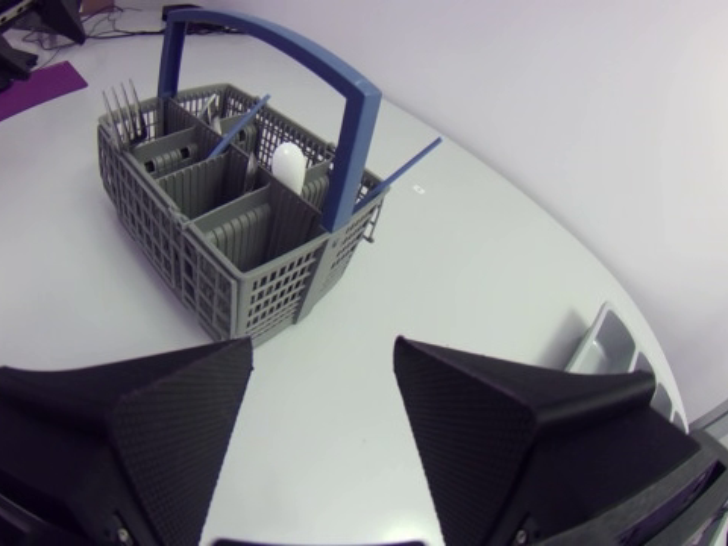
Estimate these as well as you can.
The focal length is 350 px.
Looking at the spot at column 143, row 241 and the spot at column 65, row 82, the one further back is the spot at column 65, row 82.
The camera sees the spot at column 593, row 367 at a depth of 39.5 centimetres.
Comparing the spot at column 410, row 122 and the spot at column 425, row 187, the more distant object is the spot at column 410, row 122.
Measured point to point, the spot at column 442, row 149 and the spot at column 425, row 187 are 17.5 centimetres apart.
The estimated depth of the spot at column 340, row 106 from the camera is 62.5 centimetres.
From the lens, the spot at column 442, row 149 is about 64.4 centimetres away.
